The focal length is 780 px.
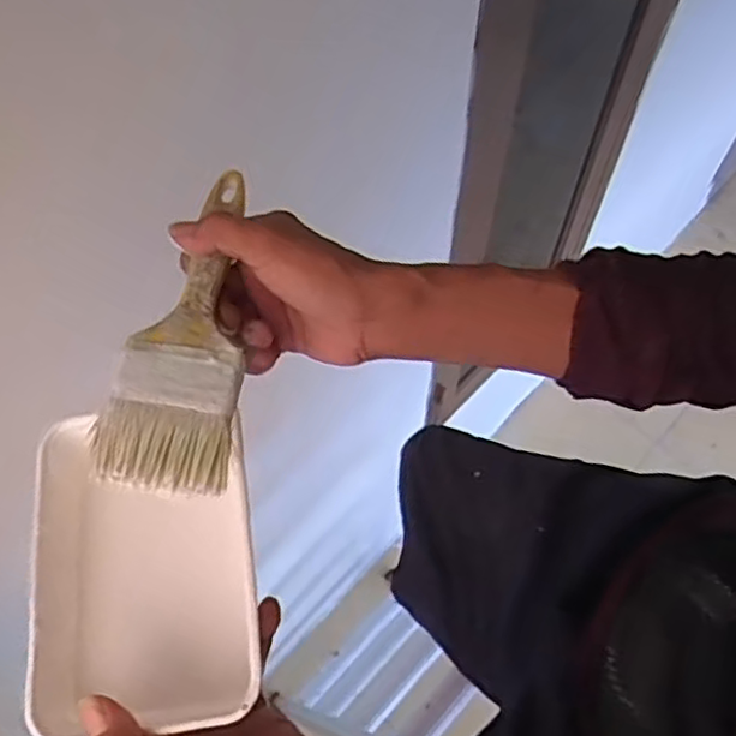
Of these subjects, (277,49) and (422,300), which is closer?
(422,300)

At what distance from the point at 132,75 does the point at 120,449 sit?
79.3cm

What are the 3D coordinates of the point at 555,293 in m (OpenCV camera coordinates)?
(0.100, -0.040, 0.422)

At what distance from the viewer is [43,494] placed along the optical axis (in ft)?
1.372

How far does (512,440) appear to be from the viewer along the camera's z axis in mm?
1173

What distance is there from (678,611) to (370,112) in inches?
33.94

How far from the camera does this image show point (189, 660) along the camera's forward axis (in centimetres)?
40.2

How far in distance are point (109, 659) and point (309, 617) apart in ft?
6.727

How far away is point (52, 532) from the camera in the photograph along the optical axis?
0.408 m

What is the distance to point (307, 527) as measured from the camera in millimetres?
2294

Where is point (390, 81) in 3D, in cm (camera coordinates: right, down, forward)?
(3.1, -40.0, 108.2)

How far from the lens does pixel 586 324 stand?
1.397 feet

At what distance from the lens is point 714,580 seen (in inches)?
18.55

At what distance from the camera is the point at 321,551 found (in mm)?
2333

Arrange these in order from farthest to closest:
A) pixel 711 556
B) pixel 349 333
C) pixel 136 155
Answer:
pixel 136 155
pixel 711 556
pixel 349 333

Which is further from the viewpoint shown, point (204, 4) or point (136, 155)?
point (136, 155)

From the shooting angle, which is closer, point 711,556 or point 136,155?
point 711,556

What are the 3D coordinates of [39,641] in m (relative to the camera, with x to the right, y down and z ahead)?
(-0.165, 0.137, 0.384)

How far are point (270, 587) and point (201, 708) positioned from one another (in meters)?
2.037

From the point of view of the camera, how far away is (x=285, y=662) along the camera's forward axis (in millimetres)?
2320

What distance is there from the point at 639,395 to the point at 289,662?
2108mm

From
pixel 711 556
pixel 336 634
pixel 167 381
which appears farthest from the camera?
pixel 336 634

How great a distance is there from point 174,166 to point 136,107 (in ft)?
0.334
